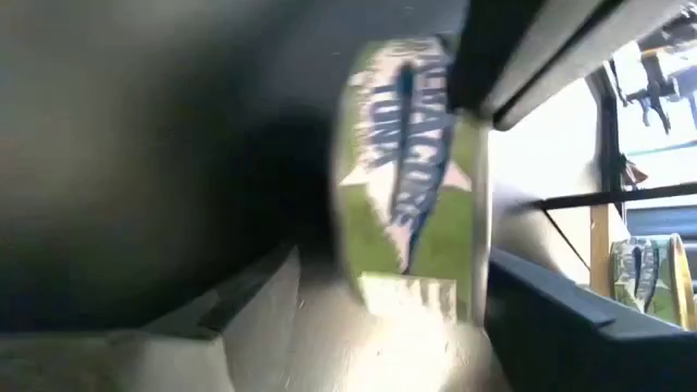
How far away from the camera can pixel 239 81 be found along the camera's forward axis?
111 mm

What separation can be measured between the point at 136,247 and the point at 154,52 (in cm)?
5.2

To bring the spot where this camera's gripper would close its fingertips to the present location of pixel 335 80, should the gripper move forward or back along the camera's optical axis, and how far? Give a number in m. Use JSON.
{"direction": "forward", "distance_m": 0.032}

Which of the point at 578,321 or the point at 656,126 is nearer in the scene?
the point at 578,321

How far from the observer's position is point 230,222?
10.4cm

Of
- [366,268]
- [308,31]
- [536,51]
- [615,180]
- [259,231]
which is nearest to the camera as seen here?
[536,51]

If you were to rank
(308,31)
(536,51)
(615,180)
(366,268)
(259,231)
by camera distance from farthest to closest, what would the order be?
(615,180) → (308,31) → (259,231) → (366,268) → (536,51)

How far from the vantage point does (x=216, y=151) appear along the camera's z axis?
0.103 metres

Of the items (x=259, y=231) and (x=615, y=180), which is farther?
(x=615, y=180)

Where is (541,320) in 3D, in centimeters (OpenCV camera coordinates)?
(3.8, 2.5, 7.1)

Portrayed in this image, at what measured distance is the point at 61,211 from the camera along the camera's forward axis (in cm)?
7.7

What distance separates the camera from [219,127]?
0.344 feet

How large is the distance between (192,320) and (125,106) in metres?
0.060

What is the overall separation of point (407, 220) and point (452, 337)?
123mm

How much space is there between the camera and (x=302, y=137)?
126mm

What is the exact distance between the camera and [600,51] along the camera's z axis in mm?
64

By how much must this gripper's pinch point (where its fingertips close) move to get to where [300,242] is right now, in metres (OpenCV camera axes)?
(-0.029, -0.004, 0.011)

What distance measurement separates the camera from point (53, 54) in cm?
8.0

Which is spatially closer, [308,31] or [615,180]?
[308,31]

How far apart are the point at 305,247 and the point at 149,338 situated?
3.21 inches

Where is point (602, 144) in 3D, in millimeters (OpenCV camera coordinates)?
(338, -74, 481)

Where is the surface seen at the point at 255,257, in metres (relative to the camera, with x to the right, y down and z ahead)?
(-0.031, 0.018, 0.108)

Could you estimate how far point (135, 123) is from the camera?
0.294ft

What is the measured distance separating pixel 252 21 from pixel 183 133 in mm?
47

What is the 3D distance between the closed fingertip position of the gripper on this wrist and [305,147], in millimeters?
49

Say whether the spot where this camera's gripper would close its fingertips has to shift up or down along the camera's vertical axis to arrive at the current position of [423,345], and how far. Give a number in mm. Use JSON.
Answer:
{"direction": "down", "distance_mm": 48}

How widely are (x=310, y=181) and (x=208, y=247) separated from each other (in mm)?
42
